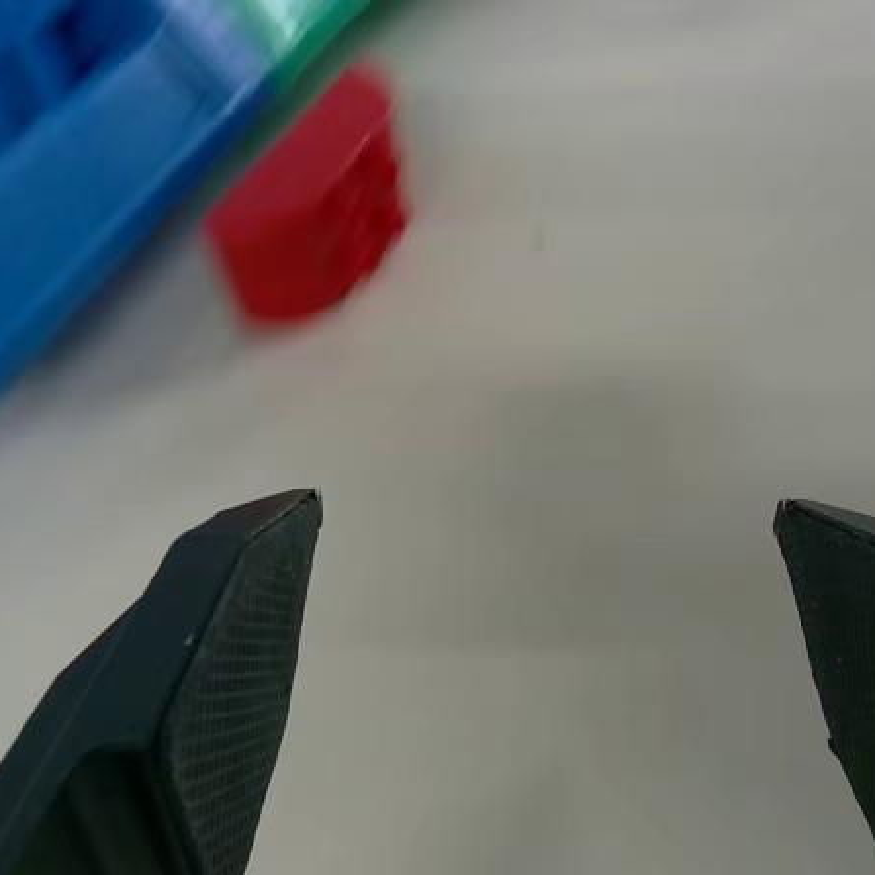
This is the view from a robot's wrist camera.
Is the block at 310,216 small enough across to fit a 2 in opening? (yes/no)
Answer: yes
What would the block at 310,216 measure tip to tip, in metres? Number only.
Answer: 0.06
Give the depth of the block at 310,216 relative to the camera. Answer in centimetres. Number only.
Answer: 17
